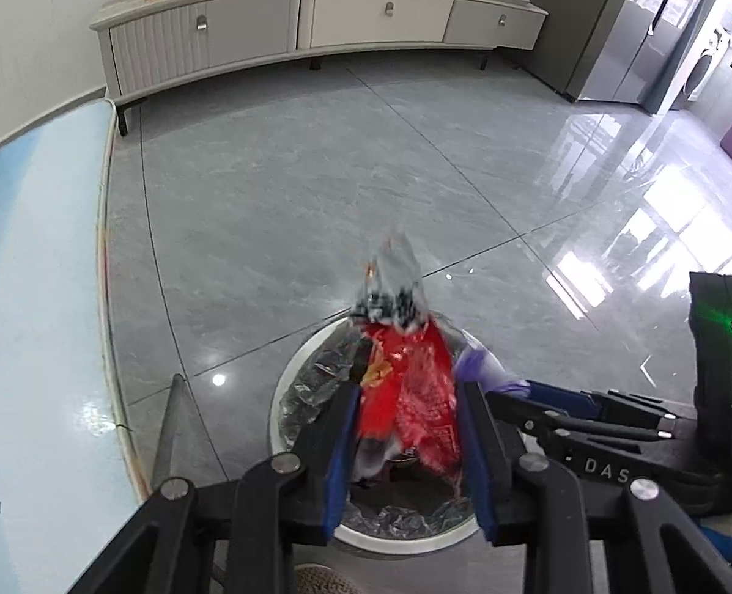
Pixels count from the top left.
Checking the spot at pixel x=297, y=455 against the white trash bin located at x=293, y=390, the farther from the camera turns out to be the white trash bin located at x=293, y=390.
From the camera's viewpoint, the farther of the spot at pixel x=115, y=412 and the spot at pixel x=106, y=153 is the spot at pixel x=106, y=153.
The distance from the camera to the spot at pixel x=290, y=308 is 69.5 centimeters.
